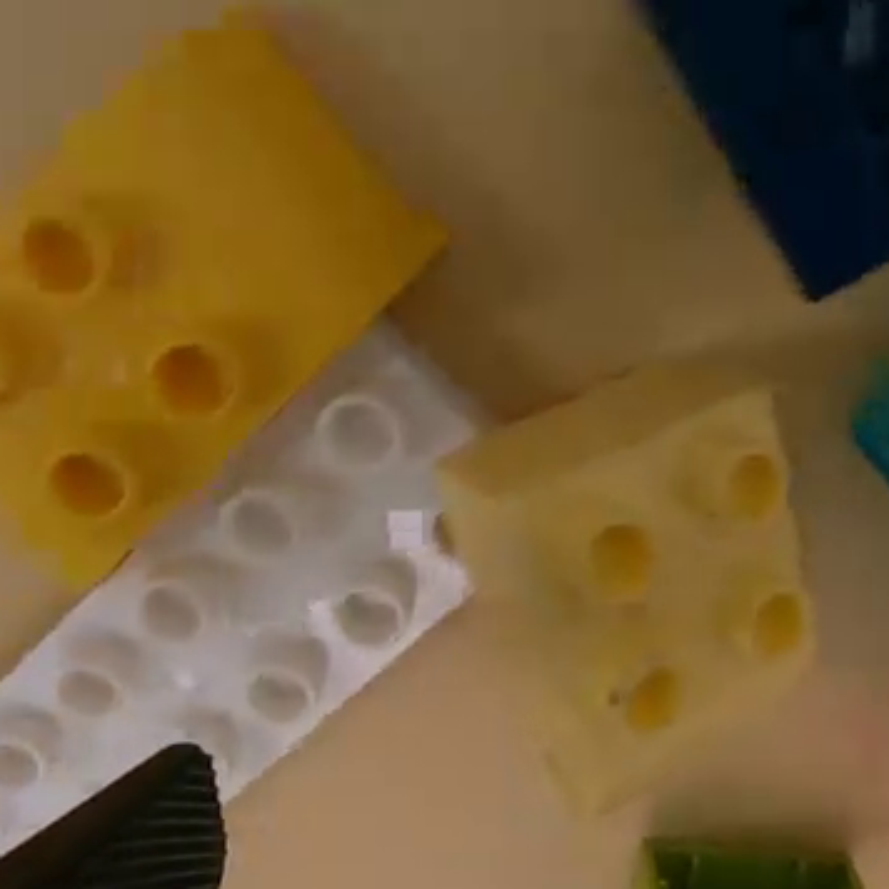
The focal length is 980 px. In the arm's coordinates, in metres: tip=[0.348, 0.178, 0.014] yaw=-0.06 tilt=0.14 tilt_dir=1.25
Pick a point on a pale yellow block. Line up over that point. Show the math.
Pale yellow block: at (623, 583)
Spot straight below the gripper: (563, 721)
Error right in the image ≈ 0.006 m
Error up in the image ≈ 0.016 m
Image right, in the arm's axes = (cos(yaw), sin(yaw)) = (cos(-0.06), sin(-0.06)) = (0.998, -0.060)
Image up, in the arm's axes = (-sin(yaw), cos(yaw)) = (0.060, 0.998)
Move = error right * image right + error up * image up = 0.006 * (0.998, -0.060) + 0.016 * (0.060, 0.998) = (0.007, 0.016) m
New position = tip + move = (0.348, 0.178) + (0.007, 0.016) = (0.355, 0.194) m
Distance to move = sqrt(0.007^2 + 0.016^2) = 0.017 m
Lined up to begin with (within 0.02 m)? 0.017 < 0.02, so yes
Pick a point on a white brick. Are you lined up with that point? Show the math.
White brick: at (221, 608)
Spot straight below the gripper: (563, 721)
Error right in the image ≈ -0.042 m
Error up in the image ≈ 0.005 m
Image right, in the arm's axes = (cos(yaw), sin(yaw)) = (cos(-0.06), sin(-0.06)) = (0.998, -0.060)
Image up, in the arm's axes = (-sin(yaw), cos(yaw)) = (0.060, 0.998)
Move = error right * image right + error up * image up = -0.042 * (0.998, -0.060) + 0.005 * (0.060, 0.998) = (-0.042, 0.008) m
New position = tip + move = (0.348, 0.178) + (-0.042, 0.008) = (0.306, 0.186) m
Distance to move = sqrt((-0.042)^2 + 0.008^2) = 0.043 m
Lined up (within 0.02 m)? 0.043 >= 0.02, so no
